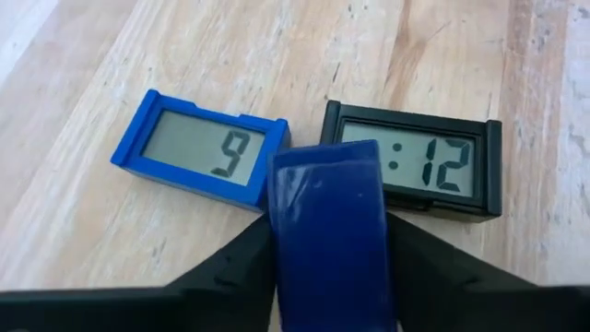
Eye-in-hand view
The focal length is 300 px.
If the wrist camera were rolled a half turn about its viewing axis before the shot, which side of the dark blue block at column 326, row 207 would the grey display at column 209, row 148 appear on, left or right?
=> Right
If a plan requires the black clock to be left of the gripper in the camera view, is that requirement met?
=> No
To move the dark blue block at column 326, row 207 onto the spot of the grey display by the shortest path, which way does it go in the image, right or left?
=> Left
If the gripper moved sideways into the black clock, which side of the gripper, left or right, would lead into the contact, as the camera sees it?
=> Right
